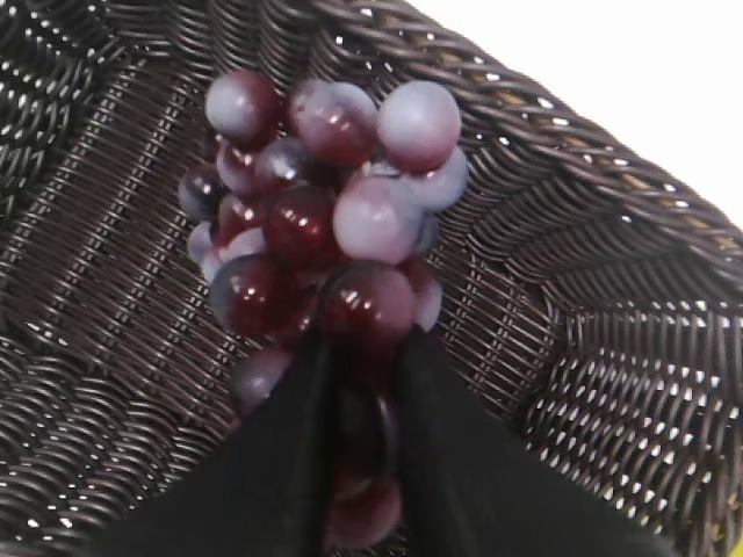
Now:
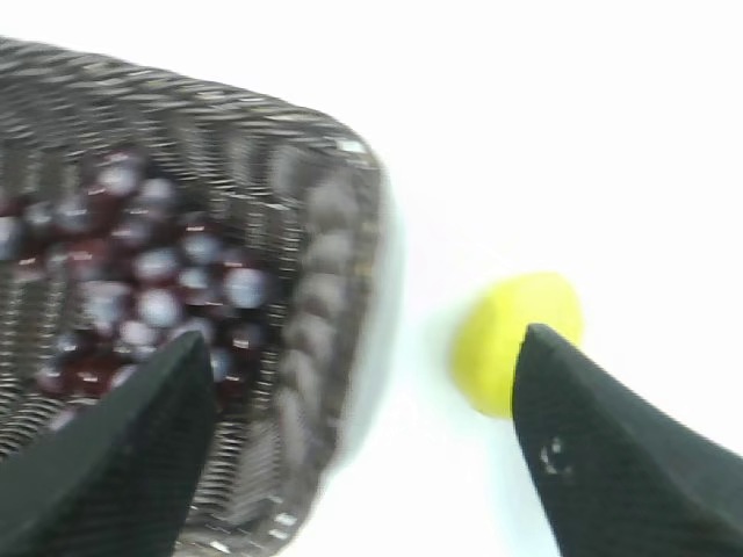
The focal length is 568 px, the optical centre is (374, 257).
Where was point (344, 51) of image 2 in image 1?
[716, 140]
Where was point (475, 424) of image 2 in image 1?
out of view
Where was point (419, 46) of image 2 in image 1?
out of view
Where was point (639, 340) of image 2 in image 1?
out of view
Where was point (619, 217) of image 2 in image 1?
out of view
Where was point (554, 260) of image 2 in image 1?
out of view
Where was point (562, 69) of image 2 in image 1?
out of view
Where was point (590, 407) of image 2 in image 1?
on the gripper
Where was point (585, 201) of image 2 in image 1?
out of view
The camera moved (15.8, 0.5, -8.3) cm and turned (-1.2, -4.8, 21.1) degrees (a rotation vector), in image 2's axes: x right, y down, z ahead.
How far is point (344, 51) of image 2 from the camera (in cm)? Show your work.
Match in image 1: (716, 140)
Lens distortion: small
Corrected for the turn = (716, 140) rotated by (1.2, 4.8, -21.1) degrees = (713, -10)
Parallax in x = 713 − 344 = 369 px
Pixels from centre = 713 − 374 = 339 px
Depth = (focal length × move right − pixels from centre × move ahead) / parallax = (568 × 15.8 − 339 × (-8.3)) / 369 = (8974.4 − (-2813.7)) / 369 = 11788.1 / 369 = 31.9 cm
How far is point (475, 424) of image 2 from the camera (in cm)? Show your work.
Match in image 1: out of view, so can't triangulate
Estimated depth ≈ 33.0 cm
